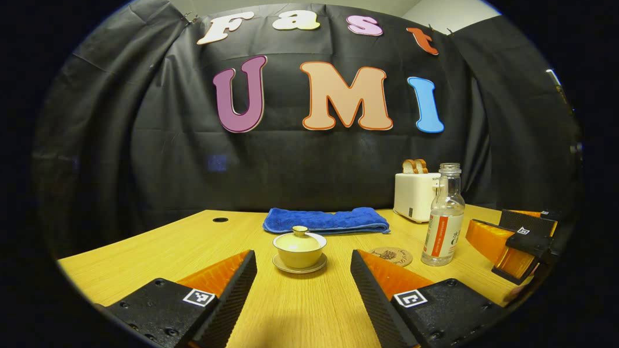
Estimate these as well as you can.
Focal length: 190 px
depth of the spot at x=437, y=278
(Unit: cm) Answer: 19.2 cm.
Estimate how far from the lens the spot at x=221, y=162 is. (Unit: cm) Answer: 66.9 cm.
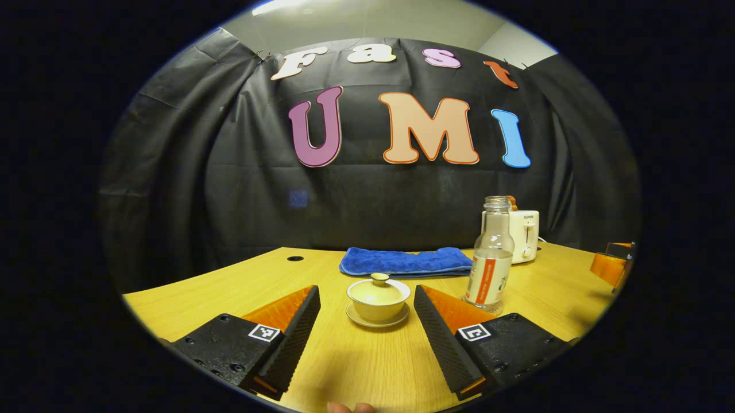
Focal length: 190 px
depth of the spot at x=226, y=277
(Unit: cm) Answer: 31.5 cm.
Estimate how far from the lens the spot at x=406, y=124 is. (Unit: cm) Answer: 52.8 cm.
